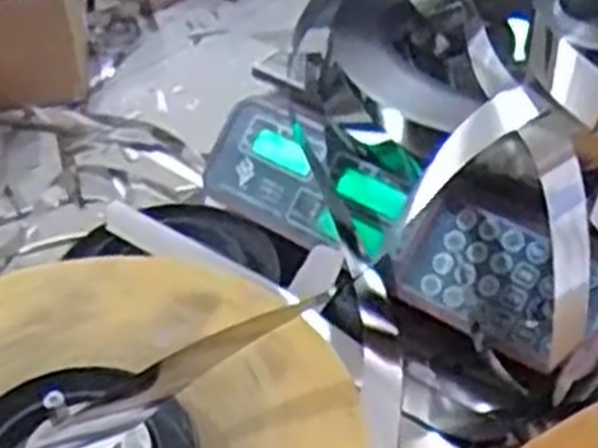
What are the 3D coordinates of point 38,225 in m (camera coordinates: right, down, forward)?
(-0.510, 0.003, 1.875)

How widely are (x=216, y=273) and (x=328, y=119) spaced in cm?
14.3

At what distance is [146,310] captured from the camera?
0.65 meters

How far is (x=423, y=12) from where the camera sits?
0.69m

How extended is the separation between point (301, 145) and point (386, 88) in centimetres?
7.8

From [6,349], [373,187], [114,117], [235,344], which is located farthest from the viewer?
[114,117]

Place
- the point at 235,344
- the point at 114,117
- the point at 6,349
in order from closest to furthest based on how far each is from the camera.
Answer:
the point at 235,344
the point at 6,349
the point at 114,117

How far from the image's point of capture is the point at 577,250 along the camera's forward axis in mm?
555

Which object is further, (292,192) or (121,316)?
(292,192)

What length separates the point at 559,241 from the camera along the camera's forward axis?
0.55m

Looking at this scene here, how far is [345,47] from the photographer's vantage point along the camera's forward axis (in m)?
0.69

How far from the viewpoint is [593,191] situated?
0.61 meters

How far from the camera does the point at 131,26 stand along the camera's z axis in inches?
93.76

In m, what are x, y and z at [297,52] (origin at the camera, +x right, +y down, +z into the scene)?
(-0.001, -0.130, 0.728)

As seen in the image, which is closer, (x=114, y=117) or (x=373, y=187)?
(x=373, y=187)

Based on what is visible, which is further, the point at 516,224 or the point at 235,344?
the point at 516,224

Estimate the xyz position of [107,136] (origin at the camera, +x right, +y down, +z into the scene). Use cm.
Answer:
(-40.8, -18.6, 203.8)

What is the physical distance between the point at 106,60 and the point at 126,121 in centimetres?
34.7

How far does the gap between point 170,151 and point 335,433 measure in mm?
1467

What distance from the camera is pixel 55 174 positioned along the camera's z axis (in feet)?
6.47

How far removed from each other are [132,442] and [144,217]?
25.1cm

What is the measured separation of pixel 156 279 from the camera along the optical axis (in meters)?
0.67

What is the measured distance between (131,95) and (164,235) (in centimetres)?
140.9
